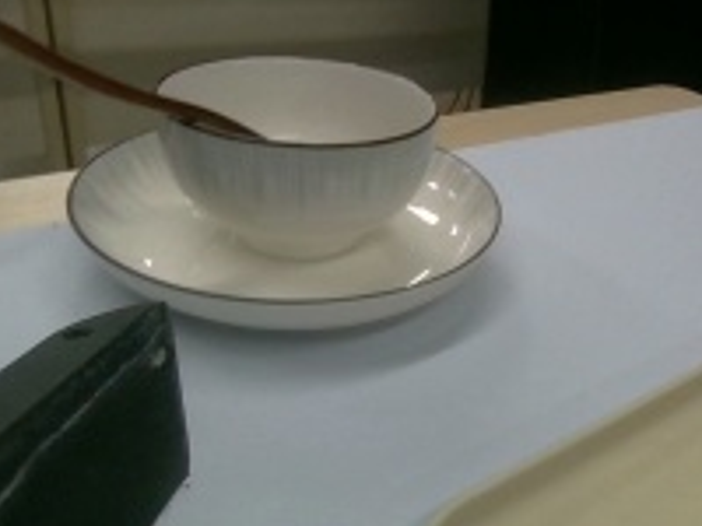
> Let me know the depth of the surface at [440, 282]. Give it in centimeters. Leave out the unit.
28.8
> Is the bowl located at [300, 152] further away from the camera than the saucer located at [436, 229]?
No
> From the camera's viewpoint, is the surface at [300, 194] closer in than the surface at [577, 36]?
Yes
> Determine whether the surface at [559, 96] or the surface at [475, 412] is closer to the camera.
surface at [475, 412]
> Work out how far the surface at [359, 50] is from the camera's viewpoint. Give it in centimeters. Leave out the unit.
179.6
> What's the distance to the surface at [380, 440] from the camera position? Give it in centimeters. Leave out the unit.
25.1
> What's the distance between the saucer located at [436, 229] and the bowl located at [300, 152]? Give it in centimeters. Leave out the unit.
9.8
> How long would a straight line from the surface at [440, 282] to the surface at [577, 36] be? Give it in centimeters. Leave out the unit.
141.5
